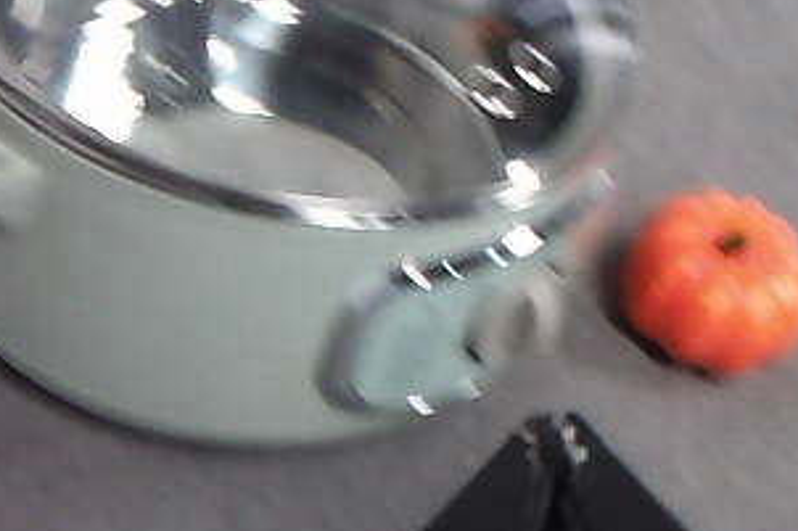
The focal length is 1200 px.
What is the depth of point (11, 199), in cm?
33.7
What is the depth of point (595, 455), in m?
0.119
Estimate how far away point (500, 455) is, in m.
0.118
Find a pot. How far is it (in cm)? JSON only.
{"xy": [260, 67], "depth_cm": 50.3}
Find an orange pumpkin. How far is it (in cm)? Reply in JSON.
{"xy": [720, 278], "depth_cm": 49.2}
